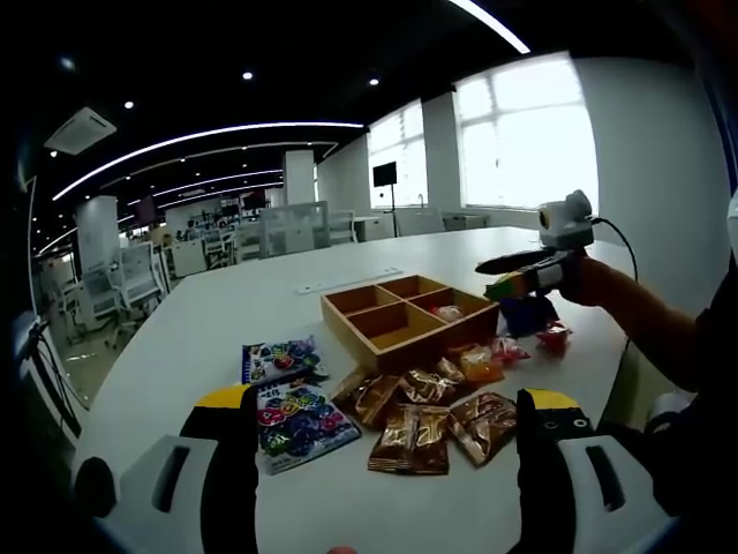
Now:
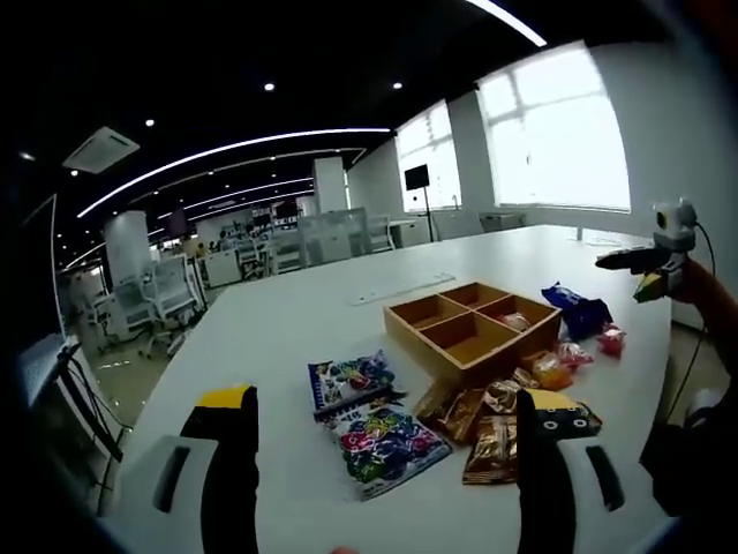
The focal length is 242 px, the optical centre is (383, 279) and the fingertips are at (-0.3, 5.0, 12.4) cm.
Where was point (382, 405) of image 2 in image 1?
[301, 385]
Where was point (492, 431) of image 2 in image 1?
[402, 419]
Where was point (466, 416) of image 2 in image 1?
[378, 401]
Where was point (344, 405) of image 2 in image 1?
[267, 383]
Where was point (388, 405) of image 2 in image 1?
[305, 385]
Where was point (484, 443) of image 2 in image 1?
[392, 431]
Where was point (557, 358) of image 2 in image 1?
[489, 351]
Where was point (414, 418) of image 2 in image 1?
[328, 399]
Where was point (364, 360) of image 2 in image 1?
[294, 343]
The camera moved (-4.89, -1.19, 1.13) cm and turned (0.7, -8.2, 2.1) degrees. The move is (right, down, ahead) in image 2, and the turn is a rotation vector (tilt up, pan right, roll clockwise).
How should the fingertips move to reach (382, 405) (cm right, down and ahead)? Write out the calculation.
Match in image 1: (301, 385)
Lens distortion: too large to triangulate
Depth: about 22.7 cm
Right of the camera: about -0.1 cm
Down from the camera: about 13.1 cm
Offset = (right, down, depth) - fingertips = (-0.1, 13.1, 22.7) - (-0.3, 5.0, 12.4) = (0.2, 8.1, 10.3) cm
Would the fingertips close on that exact spot? no
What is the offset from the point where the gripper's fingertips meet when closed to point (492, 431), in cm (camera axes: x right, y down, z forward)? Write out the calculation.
Match in image 1: (402, 419)
Lens distortion: too large to triangulate
Depth: about 16.7 cm
Right of the camera: about 9.7 cm
Down from the camera: about 13.4 cm
Offset = (right, down, depth) - fingertips = (9.7, 13.4, 16.7) - (-0.3, 5.0, 12.4) = (10.0, 8.4, 4.3) cm
Would the fingertips close on that exact spot? no
